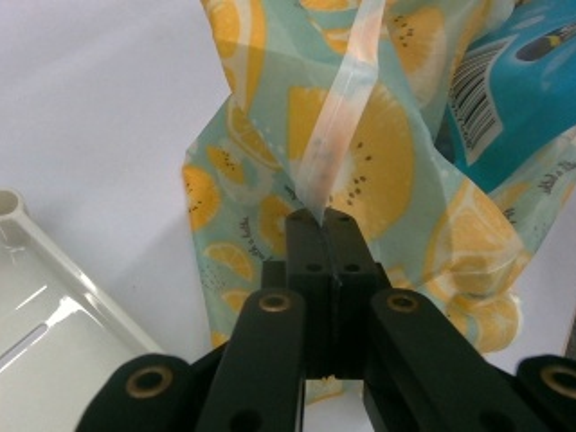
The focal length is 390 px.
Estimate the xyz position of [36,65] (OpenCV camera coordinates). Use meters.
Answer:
(-0.159, -0.095, 0.242)

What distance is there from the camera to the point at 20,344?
185 mm

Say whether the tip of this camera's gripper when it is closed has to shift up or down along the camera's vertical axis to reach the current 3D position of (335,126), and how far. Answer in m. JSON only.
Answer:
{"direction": "up", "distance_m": 0.029}

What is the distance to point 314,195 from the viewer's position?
4.25 inches

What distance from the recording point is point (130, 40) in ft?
0.91

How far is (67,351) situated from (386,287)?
177 mm

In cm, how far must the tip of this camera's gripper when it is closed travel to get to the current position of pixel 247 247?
10.5

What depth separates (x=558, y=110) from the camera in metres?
0.10

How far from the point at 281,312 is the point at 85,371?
168 mm

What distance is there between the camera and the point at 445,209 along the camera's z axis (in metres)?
0.10

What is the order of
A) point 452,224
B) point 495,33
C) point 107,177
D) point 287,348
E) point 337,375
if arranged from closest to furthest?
point 287,348 < point 337,375 < point 452,224 < point 495,33 < point 107,177

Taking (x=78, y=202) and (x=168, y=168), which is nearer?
(x=78, y=202)

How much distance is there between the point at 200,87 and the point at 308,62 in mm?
214

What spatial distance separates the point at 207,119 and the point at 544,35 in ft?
0.68

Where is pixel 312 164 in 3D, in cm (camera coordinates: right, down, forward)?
(0.6, -1.3, 10.1)

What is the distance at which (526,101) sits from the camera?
0.367 ft

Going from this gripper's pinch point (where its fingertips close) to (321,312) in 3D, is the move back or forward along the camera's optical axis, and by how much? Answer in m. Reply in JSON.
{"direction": "back", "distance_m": 0.032}

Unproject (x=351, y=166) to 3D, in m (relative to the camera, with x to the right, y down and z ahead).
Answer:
(0.019, -0.015, 0.115)

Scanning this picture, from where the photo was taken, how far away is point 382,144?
0.10m

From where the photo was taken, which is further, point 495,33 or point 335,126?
point 495,33

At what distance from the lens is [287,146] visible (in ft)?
0.34

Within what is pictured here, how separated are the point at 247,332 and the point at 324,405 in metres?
0.20

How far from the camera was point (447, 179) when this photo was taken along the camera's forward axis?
0.10 meters

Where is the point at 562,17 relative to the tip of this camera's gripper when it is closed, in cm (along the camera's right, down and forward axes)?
(7.7, -6.9, 0.7)

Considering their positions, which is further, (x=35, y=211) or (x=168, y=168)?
(x=168, y=168)

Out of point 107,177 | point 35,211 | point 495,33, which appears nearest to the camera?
point 495,33

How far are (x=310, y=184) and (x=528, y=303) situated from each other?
1.045ft
